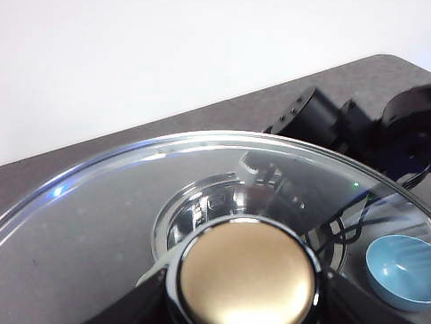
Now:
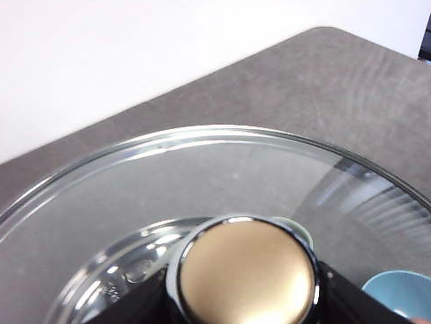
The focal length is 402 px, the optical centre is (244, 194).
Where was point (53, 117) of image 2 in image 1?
[158, 102]
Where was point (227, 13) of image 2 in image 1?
[301, 36]
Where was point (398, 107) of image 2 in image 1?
out of view
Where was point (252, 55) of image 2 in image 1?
[319, 73]
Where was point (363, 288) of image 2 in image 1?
[376, 243]
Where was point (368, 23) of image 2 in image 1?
[430, 56]
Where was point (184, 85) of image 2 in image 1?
[259, 91]
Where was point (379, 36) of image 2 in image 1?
out of view
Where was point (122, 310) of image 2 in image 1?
on the gripper
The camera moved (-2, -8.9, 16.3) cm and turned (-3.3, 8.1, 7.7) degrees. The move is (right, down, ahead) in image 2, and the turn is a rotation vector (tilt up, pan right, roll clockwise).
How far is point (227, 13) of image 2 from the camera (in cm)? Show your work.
Match in image 1: (301, 36)
Lens distortion: small
With the camera's turn undone = (301, 36) rotated by (3.3, -8.1, -7.7) degrees = (221, 7)
Disparity in x = 221 − 227 = -6 px, too small to triangulate
Depth ≈ 82.8 cm
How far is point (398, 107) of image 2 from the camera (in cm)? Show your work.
Match in image 1: out of view, so can't triangulate
Depth ≈ 78.0 cm
